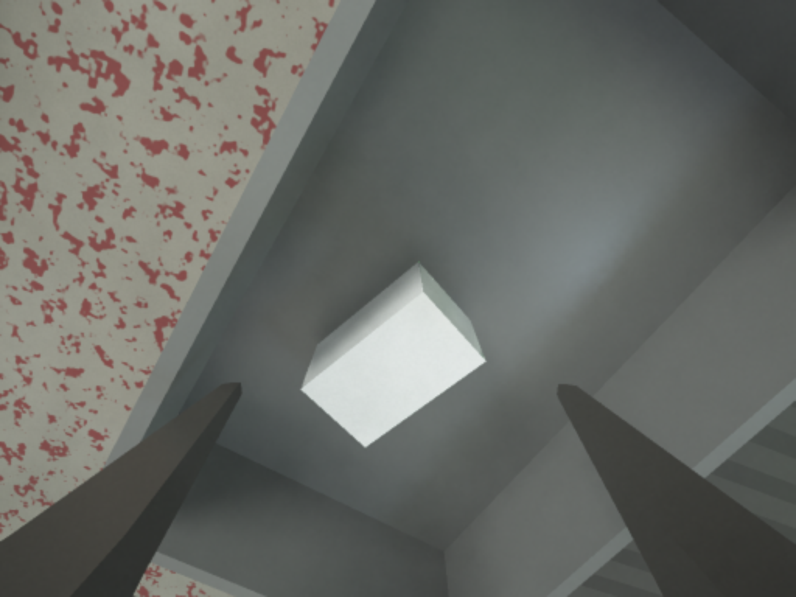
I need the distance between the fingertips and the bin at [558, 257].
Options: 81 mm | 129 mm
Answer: 81 mm
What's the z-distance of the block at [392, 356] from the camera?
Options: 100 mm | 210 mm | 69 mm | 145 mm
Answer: 145 mm
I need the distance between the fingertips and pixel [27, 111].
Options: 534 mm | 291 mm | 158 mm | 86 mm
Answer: 158 mm
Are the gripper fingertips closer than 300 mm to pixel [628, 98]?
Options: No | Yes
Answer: Yes
